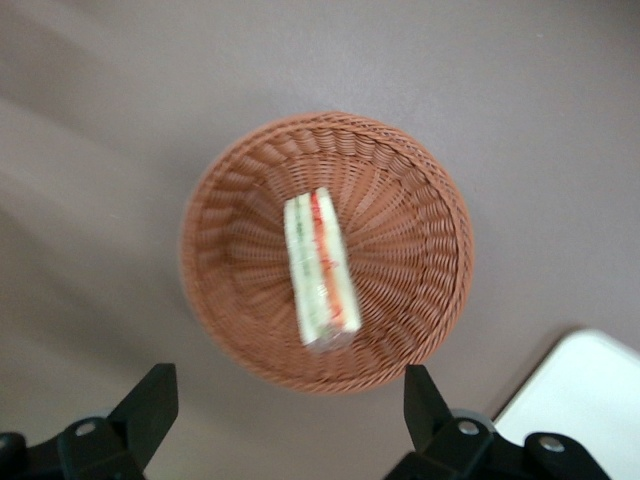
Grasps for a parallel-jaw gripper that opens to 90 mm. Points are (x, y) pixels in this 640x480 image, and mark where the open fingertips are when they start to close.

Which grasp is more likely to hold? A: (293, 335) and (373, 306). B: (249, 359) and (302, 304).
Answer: A

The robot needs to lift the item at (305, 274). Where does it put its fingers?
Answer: [[286, 290], [371, 315]]

